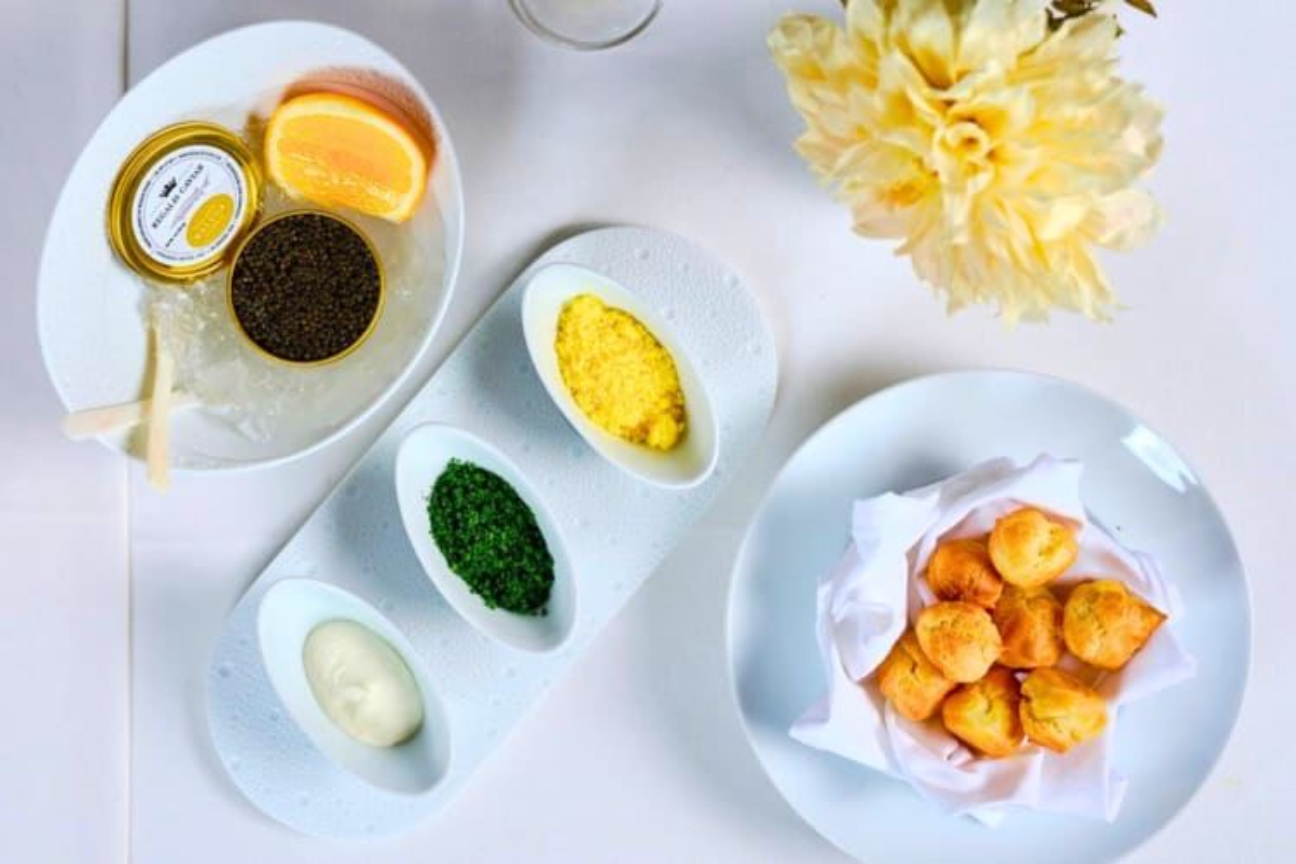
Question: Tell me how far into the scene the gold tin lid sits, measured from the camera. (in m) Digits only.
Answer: 0.861

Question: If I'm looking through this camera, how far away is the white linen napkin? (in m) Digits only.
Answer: 0.834

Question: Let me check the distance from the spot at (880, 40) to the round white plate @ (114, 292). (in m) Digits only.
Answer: 0.331

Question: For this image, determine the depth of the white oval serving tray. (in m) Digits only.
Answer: 0.895

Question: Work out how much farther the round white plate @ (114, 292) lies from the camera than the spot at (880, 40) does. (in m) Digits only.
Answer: 0.136

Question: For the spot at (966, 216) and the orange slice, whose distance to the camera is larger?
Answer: orange slice

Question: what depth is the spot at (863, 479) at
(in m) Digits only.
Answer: 0.874

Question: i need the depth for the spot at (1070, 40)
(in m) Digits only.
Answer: 0.720

